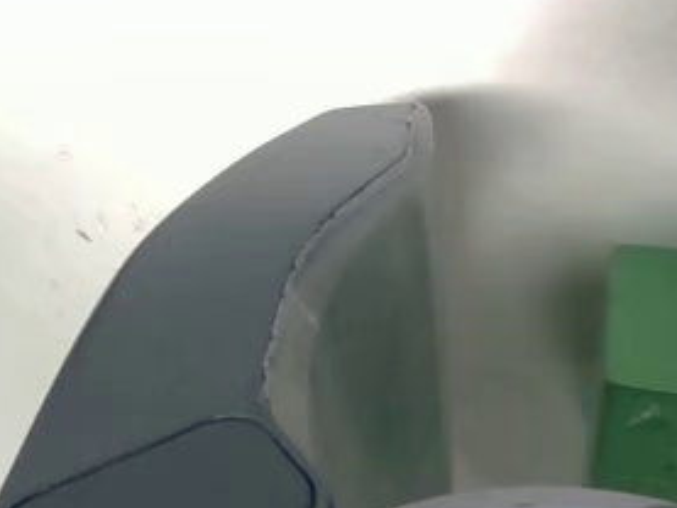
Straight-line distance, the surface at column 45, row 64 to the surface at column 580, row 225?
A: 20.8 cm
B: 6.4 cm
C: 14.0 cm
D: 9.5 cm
D
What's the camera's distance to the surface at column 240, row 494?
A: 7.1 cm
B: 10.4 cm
A
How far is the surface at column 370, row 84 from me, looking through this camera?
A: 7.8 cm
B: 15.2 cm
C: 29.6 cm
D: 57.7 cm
B
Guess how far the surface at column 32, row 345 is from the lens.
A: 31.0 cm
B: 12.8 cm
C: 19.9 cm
C
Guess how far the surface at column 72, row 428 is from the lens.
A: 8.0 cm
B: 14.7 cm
A
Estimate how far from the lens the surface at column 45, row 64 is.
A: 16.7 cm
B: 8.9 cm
A
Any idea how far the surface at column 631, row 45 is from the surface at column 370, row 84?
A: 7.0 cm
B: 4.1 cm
B
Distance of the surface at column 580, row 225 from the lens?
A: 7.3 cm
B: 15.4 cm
B
